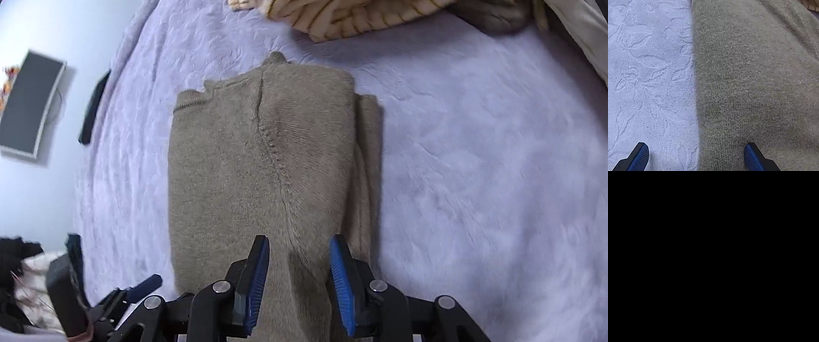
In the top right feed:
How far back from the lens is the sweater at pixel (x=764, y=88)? Maybe 124 millimeters.
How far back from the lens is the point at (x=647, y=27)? Maybe 156 millimeters.
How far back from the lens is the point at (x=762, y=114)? Maybe 116 millimeters.
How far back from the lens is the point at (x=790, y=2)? Maybe 186 millimeters.
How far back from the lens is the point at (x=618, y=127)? Maybe 113 millimeters.
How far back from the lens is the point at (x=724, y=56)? Maybe 131 millimeters.
